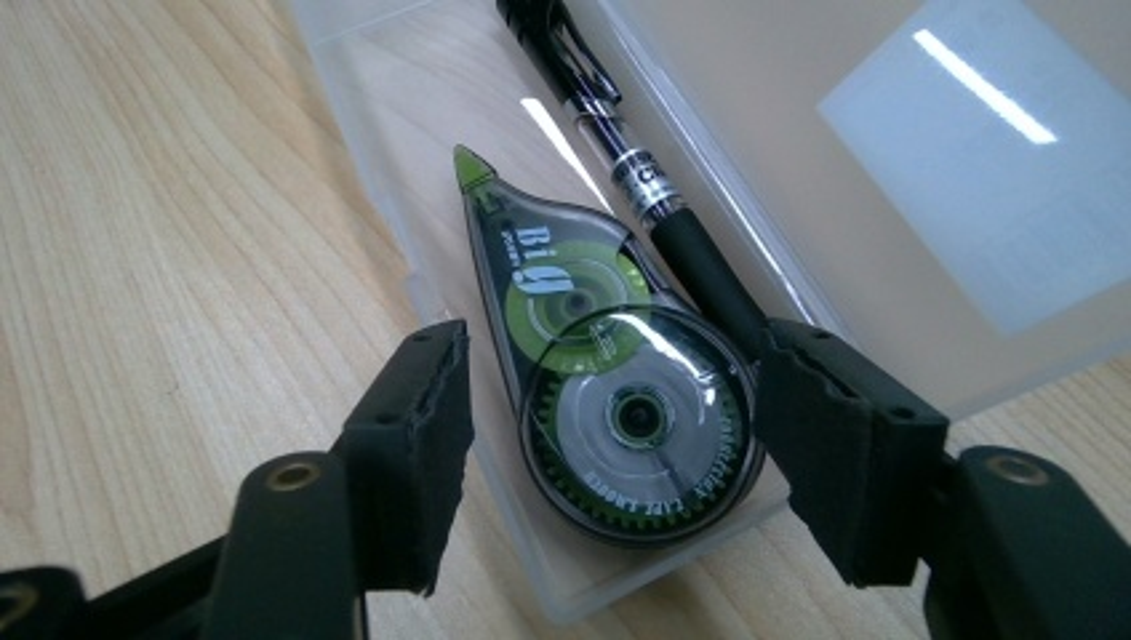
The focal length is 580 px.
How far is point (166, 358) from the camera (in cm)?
13.9
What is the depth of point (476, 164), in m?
0.127
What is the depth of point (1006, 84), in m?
0.158
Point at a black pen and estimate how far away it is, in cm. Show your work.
Position in the image: (670, 220)
Edges: (617, 184), (656, 160)
Size in pixels = √((656 - 617)² + (184 - 160)²) = 46 px
Real size ≈ 1.1 cm
Distance = focal length · real size / size in pixels = 580 · 1.1 / 46 = 13.9 cm
